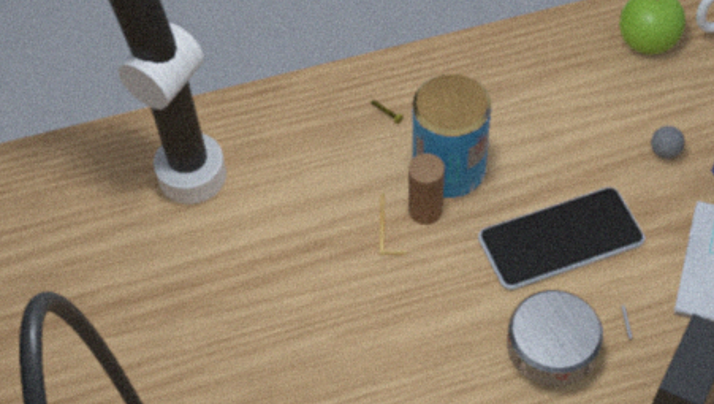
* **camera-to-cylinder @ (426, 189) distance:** 108.4 cm
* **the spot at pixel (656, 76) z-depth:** 122.8 cm
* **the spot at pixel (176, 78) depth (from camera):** 101.9 cm
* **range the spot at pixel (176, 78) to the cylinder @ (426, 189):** 25.2 cm
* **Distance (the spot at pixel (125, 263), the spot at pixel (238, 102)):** 22.2 cm
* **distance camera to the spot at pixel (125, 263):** 112.4 cm
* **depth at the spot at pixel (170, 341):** 107.4 cm
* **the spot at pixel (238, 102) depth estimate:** 123.3 cm
